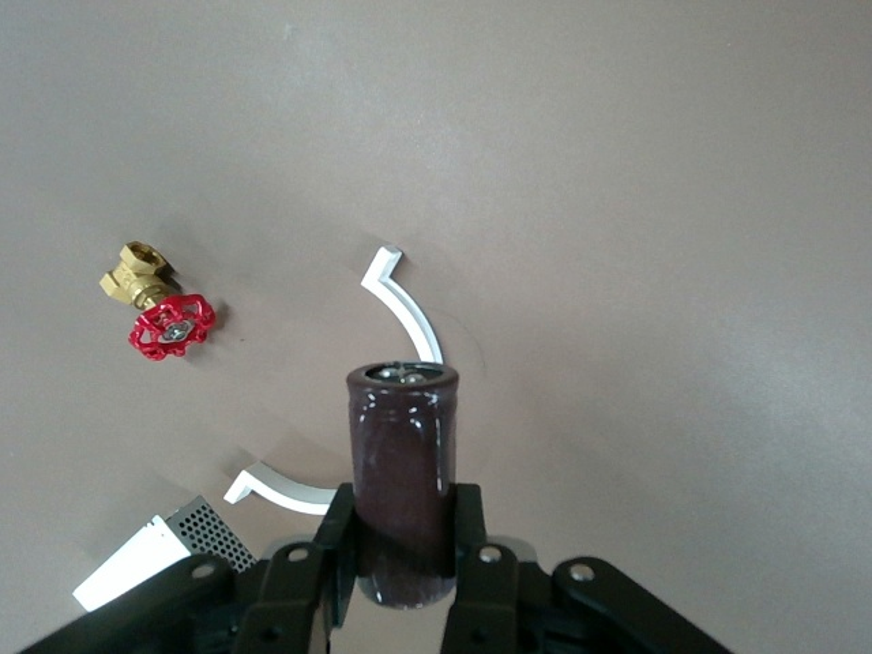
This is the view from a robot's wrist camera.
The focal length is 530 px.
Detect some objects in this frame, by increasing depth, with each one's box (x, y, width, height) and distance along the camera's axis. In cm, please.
white curved plastic part: [361, 245, 83, 119]; 30.6 cm
brass valve red handle: [129, 294, 86, 67]; 31.9 cm
white curved plastic part: [223, 462, 112, 53]; 34.6 cm

